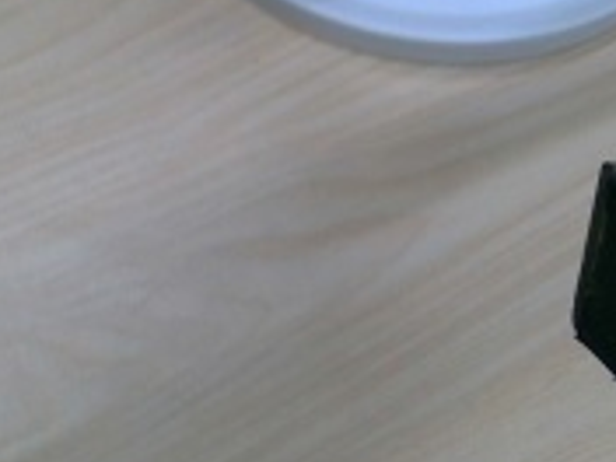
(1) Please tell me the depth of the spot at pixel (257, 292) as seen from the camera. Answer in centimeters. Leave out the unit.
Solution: 23.1
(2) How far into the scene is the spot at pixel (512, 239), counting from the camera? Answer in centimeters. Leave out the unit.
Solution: 24.4
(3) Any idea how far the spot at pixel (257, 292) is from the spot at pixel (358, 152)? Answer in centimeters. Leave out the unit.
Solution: 5.8
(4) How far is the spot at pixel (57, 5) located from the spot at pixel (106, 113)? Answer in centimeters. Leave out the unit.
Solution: 5.2
